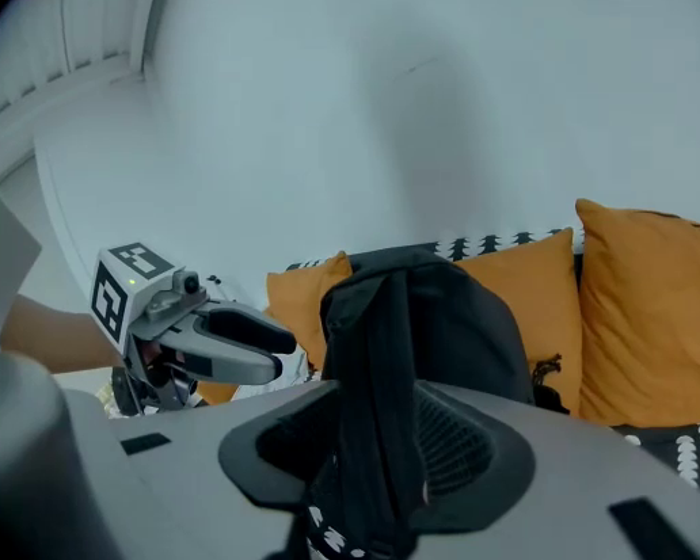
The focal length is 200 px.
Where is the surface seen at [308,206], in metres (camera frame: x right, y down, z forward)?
(-0.157, -0.272, 0.739)

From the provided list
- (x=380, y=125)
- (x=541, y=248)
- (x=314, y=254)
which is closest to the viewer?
(x=541, y=248)

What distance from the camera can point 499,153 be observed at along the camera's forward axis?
0.305m

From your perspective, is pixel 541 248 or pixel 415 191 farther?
pixel 415 191

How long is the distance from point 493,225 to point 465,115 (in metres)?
0.244

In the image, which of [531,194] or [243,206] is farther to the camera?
[243,206]

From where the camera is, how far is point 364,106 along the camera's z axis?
16.28 inches

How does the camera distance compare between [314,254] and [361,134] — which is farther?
[314,254]

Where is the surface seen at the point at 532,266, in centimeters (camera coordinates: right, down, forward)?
(29.3, -2.2, 25.8)

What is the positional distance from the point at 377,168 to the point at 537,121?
37.8cm

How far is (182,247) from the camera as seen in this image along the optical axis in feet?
5.057

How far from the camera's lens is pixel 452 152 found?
36.3 cm

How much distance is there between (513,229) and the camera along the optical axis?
36.4 cm

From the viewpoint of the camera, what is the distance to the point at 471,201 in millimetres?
396

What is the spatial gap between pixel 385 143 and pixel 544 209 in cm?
39.0

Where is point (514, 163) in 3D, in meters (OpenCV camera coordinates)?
(0.319, -0.233, 0.296)

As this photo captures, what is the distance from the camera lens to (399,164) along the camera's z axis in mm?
453

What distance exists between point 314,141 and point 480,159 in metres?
0.475

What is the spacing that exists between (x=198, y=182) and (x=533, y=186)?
1823 mm

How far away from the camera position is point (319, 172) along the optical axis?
0.619 metres

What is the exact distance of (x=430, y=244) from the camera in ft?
1.677

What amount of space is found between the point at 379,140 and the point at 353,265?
0.381 metres

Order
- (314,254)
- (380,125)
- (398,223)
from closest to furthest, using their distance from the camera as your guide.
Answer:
(380,125), (398,223), (314,254)
